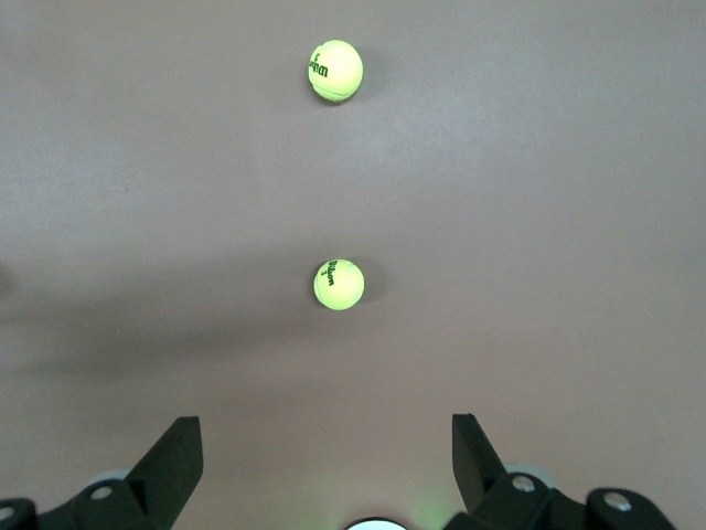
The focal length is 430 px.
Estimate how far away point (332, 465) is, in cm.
68.4
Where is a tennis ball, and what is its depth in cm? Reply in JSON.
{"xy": [334, 63], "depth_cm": 50.6}
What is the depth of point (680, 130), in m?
0.576
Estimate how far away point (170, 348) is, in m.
0.644
